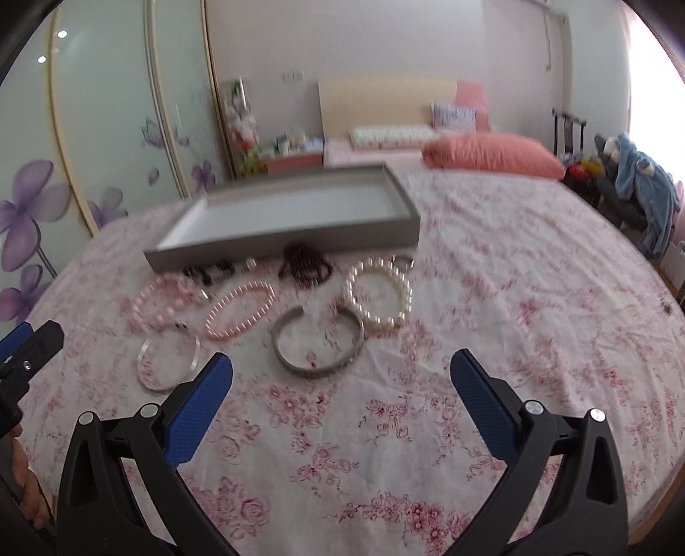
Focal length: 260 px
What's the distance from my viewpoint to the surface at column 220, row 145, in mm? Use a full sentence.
The surface at column 220, row 145 lies at roughly 1897 millimeters from the camera.
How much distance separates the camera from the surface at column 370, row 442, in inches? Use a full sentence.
Looking through the camera, the surface at column 370, row 442 is about 5.0 inches away.
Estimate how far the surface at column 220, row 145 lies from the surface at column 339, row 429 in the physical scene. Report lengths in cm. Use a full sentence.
The vector from the surface at column 339, row 429 to the surface at column 220, row 145 has a length of 238.5 centimeters.
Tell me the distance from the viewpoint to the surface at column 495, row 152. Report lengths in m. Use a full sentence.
From the lens, the surface at column 495, row 152 is about 0.975 meters away.
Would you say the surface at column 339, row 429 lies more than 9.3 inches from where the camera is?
nope
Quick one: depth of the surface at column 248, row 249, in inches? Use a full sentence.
The surface at column 248, row 249 is at a depth of 10.2 inches.
